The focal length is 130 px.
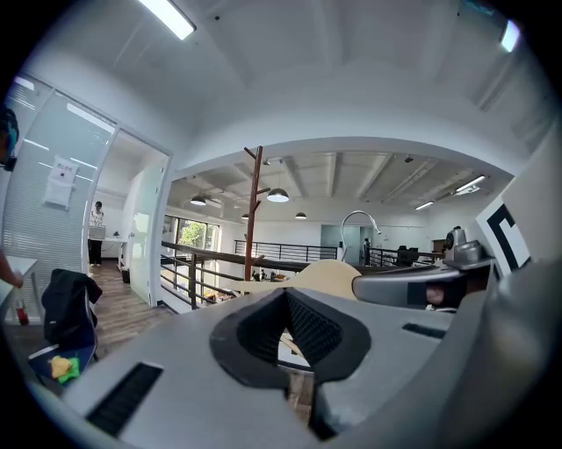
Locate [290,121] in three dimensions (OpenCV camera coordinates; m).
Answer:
(0.099, -1.180, 1.313)

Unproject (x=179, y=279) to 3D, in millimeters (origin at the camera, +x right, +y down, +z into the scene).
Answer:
(-4399, 2443, 4621)

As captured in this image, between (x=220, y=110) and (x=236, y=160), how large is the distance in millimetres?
1317

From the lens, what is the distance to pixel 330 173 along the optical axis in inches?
173.43

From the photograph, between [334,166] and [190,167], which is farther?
[334,166]

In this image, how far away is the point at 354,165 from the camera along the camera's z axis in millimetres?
3905

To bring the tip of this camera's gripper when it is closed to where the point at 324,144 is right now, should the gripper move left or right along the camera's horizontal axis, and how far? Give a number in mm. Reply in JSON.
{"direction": "right", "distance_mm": 441}

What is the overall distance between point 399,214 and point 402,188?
80.52 inches

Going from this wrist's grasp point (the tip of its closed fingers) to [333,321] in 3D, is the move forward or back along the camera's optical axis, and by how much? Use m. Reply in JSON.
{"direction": "back", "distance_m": 0.053}

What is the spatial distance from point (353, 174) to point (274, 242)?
15.923 feet

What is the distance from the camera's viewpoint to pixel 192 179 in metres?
4.31

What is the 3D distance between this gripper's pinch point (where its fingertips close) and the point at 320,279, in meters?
0.06

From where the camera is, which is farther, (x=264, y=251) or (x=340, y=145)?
(x=264, y=251)

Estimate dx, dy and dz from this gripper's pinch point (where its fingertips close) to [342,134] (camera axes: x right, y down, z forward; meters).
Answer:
(0.592, -0.923, 0.981)

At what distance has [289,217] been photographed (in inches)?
263.78

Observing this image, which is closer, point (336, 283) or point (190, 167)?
point (336, 283)

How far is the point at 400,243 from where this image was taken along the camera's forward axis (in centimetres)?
549.9

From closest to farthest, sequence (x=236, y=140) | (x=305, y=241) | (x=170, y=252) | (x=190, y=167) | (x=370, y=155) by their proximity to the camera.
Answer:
1. (x=236, y=140)
2. (x=190, y=167)
3. (x=370, y=155)
4. (x=170, y=252)
5. (x=305, y=241)

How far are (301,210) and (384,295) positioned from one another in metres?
6.65

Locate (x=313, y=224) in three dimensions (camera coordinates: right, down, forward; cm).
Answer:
(162.5, 6.0, 655.7)

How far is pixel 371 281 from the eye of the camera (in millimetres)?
108

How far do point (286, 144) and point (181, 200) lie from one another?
5.04 m

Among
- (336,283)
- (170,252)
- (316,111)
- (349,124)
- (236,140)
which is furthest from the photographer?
(170,252)

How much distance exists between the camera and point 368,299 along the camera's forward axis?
107mm

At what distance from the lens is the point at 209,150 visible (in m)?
1.63

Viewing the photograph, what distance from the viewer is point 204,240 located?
587.1 centimetres

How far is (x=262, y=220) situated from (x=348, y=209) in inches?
175.46
